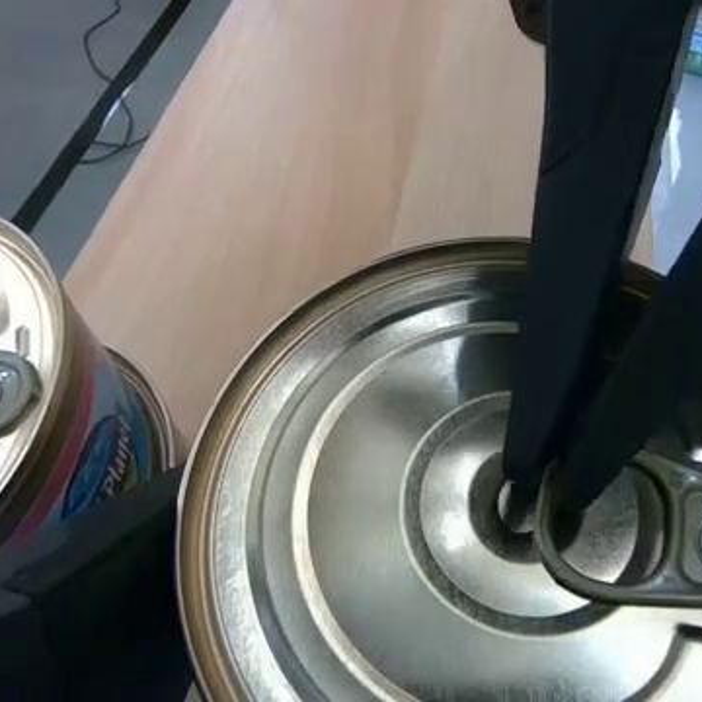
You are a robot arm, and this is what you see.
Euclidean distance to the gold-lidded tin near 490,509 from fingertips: 1.2 inches
